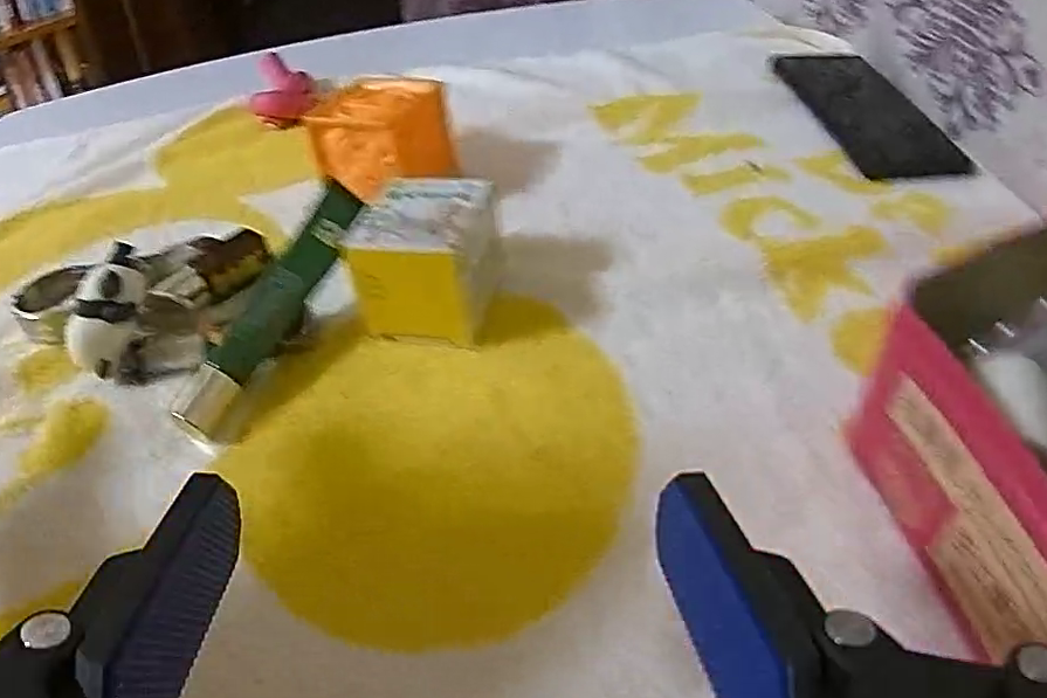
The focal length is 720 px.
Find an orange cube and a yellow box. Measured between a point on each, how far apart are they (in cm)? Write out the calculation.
Orange cube: at (372, 133), depth ≈ 33.4 cm
Yellow box: at (424, 244), depth ≈ 25.0 cm
Offset in the image plane ≈ 6.5 cm
Depth offset = 33.4 - 25.0 = 8.4 cm
Distance = √(offset in the image plane² + depth offset²) = √(6.5² + 8.4²) = 10.6 cm
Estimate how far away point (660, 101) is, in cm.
40.2
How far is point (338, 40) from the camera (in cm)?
62.5
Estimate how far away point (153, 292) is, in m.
0.294
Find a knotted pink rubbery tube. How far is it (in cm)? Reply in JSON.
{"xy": [294, 91], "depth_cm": 46.9}
